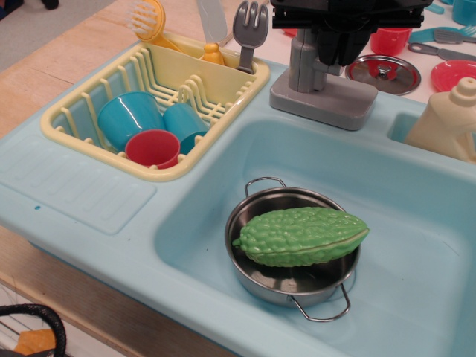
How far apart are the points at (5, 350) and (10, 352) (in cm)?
0.4
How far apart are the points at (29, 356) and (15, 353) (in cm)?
0.9
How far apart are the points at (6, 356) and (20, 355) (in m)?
0.008
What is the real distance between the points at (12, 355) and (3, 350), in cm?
0.7
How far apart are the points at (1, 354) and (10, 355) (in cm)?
0.5
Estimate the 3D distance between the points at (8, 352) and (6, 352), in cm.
0.1
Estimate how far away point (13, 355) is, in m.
0.26
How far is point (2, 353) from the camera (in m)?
0.26
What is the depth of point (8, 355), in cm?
25.9
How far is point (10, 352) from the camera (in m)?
0.26
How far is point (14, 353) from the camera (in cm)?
26.0
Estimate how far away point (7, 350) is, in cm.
26.1
